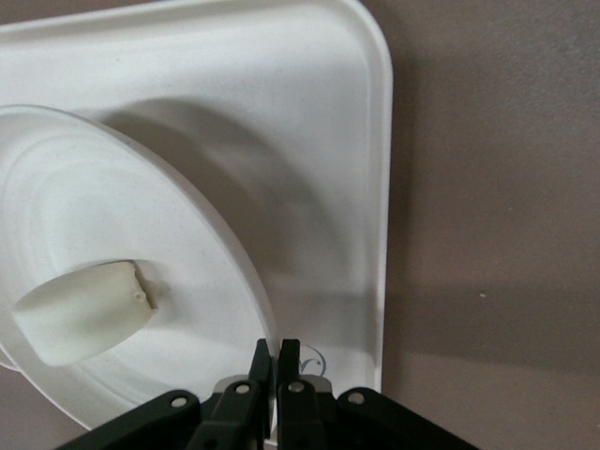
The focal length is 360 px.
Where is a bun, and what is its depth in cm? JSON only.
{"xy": [80, 314], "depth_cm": 18.2}
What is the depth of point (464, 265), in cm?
14.8
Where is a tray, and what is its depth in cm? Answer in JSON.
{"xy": [356, 141], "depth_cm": 14.4}
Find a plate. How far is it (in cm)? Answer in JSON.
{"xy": [112, 225], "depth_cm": 19.9}
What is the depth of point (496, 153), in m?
0.130
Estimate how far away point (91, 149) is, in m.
0.172
